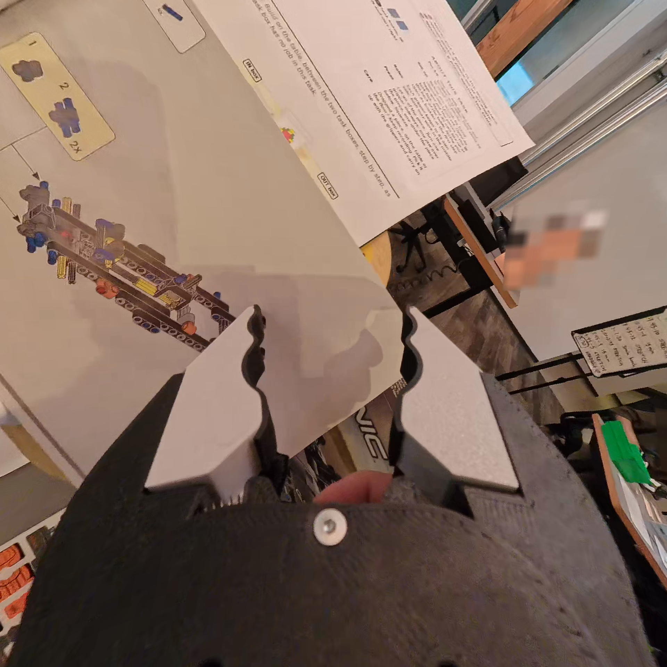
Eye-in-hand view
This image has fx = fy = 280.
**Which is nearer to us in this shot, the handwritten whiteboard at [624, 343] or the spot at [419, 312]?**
That's the spot at [419, 312].

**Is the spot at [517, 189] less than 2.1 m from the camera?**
No.

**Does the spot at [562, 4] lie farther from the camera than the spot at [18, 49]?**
Yes.

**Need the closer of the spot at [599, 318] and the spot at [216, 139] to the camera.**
The closer one is the spot at [216, 139].

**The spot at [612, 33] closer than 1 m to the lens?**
No.

